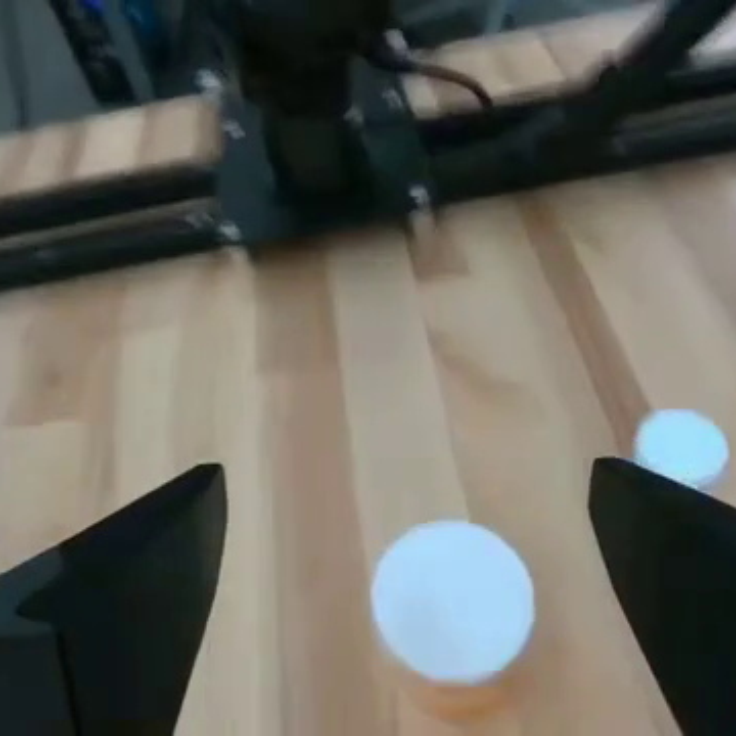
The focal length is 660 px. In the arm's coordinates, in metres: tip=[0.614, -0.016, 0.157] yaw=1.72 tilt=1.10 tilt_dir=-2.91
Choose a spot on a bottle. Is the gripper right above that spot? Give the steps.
Bottle: at (452, 600)
Going straight down, the gripper lands at: (436, 669)
Gap right in the image ≈ 0.006 m
Gap up in the image ≈ 0.017 m
Image right, in the arm's axes = (cos(yaw), sin(yaw)) = (cos(1.72), sin(1.72)) = (-0.149, 0.989)
Image up, in the arm's axes = (-sin(yaw), cos(yaw)) = (-0.989, -0.149)
Move = gap right × image right + gap up × image up = 0.006 × (-0.149, 0.989) + 0.017 × (-0.989, -0.149) = (-0.018, 0.003) m
Goal = tip + move = (0.614, -0.016) + (-0.018, 0.003) = (0.596, -0.013) m
Length of the move = √((-0.018)² + 0.003²) = 0.018 m
Lined up (within 0.02 m)? 0.018 < 0.02, so yes
